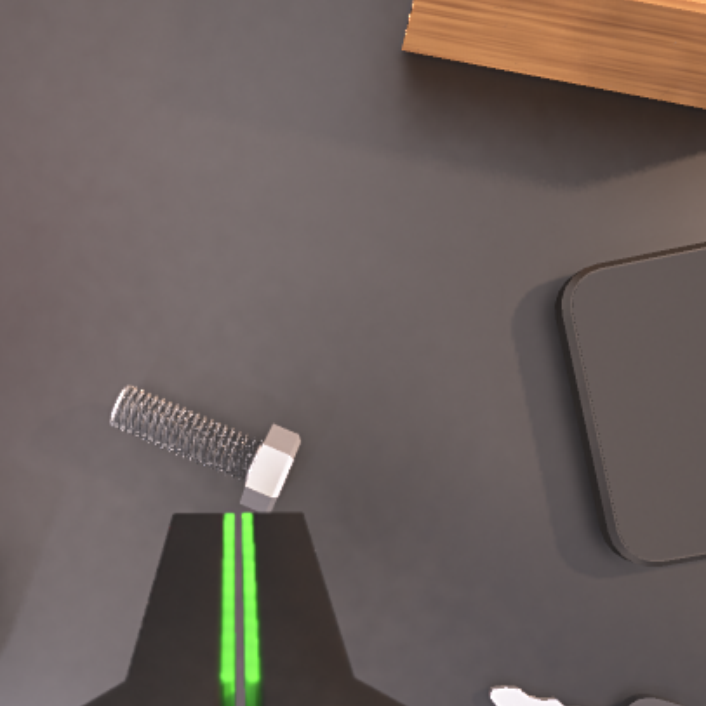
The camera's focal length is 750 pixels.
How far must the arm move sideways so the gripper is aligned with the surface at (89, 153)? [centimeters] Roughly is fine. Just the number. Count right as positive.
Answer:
-4
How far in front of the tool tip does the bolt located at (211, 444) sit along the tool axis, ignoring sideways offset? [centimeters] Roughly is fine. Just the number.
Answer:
8
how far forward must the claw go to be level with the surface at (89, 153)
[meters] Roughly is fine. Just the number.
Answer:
0.13
